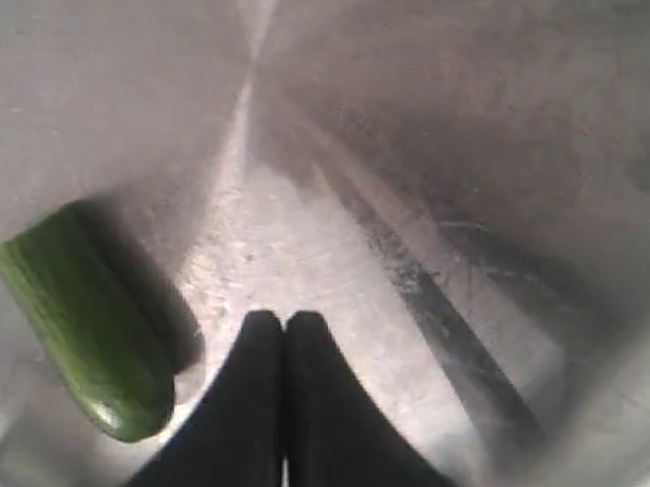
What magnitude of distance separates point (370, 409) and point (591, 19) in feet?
0.39

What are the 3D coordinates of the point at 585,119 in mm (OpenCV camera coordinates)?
(60, -29, 169)

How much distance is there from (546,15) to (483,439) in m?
0.10

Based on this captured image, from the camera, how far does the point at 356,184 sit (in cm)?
17.9

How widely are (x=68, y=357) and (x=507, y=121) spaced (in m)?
0.12

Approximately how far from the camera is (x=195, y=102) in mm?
182

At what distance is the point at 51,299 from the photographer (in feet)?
0.56

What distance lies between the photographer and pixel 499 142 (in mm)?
173

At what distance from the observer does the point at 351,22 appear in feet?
0.57

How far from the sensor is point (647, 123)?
167 mm

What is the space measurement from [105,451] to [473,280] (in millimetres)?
108

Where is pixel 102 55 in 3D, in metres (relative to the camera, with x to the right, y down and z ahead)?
(-0.059, -0.050, 0.184)

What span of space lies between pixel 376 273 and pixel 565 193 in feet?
0.16

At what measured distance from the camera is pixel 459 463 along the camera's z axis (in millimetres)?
183

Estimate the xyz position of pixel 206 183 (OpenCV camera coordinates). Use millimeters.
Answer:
(-31, -16, 184)

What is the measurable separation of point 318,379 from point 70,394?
0.12 m

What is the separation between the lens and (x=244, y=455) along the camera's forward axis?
7.7 centimetres

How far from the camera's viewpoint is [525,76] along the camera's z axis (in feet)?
0.56
